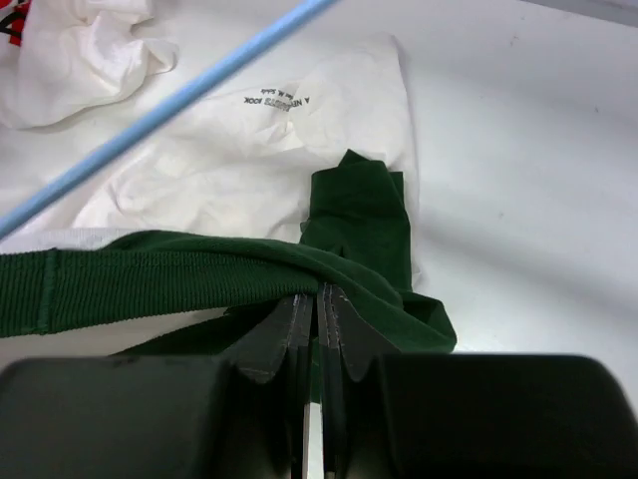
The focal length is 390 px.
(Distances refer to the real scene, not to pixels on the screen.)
**Question:** Work out how far point (x=413, y=66) is from point (x=383, y=125). Tell me briefly.
**Answer:** From point (x=413, y=66) to point (x=383, y=125) it is 80 mm.

**Question:** Work out how far point (x=438, y=139) is from point (x=630, y=272). Tell me briefly.
**Answer:** From point (x=438, y=139) to point (x=630, y=272) it is 194 mm.

**Question:** Work out how far point (x=88, y=145) is from point (x=20, y=99). Tell me briefly.
**Answer:** From point (x=88, y=145) to point (x=20, y=99) it is 94 mm.

**Question:** Depth estimate for point (x=438, y=139), please. Tell me briefly.
**Answer:** The distance between the lens and point (x=438, y=139) is 369 mm.

